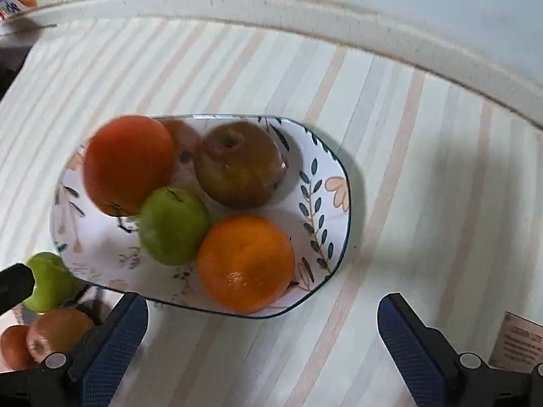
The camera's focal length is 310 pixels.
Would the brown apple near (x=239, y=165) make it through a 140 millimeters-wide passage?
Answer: yes
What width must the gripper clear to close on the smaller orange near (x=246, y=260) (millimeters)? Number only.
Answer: 62
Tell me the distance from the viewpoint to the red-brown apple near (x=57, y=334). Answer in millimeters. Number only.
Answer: 194
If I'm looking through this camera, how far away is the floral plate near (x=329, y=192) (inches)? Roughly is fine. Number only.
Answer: 9
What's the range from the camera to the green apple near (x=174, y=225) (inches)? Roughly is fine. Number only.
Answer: 8
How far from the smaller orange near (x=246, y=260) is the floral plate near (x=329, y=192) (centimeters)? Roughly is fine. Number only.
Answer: 9
